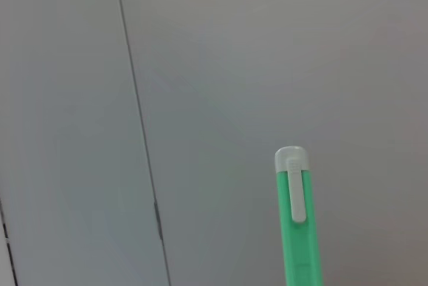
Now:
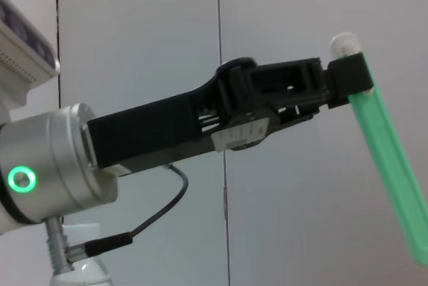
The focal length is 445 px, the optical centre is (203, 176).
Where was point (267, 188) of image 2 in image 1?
[198, 204]
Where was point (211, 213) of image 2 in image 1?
[145, 231]
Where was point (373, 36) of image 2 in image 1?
[293, 15]
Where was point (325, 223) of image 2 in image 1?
[262, 248]
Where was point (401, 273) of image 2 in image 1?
out of view
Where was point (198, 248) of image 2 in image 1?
[137, 270]
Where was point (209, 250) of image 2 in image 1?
[149, 272]
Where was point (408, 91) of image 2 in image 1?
[340, 87]
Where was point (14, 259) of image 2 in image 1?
out of view
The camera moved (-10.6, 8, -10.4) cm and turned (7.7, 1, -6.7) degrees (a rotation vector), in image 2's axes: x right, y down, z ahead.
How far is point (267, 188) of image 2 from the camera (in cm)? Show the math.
In image 1: (198, 204)
Lens distortion: small
Without the rotation = (198, 204) rotated by (-7.7, -1, 6.7) degrees = (183, 264)
Parallax in x = 183 - 267 = -84 px
Pixels from centre = 183 - 203 = -20 px
Depth = (focal length * move right - pixels from centre * move ahead) / parallax = (445 * (-10.6) - (-20) * (-10.4)) / (-84) = (-4717 - 208) / (-84) = -4925 / (-84) = 58.6 cm
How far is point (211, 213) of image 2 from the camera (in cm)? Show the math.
In image 1: (145, 231)
Lens distortion: small
Without the rotation = (145, 231) rotated by (-7.7, -1, 6.7) degrees = (126, 285)
Parallax in x = 126 - 211 = -85 px
Pixels from centre = 126 - 203 = -77 px
Depth = (focal length * move right - pixels from centre * move ahead) / parallax = (445 * (-10.6) - (-77) * (-10.4)) / (-85) = (-4717 - 800.8) / (-85) = -5517.8 / (-85) = 64.9 cm
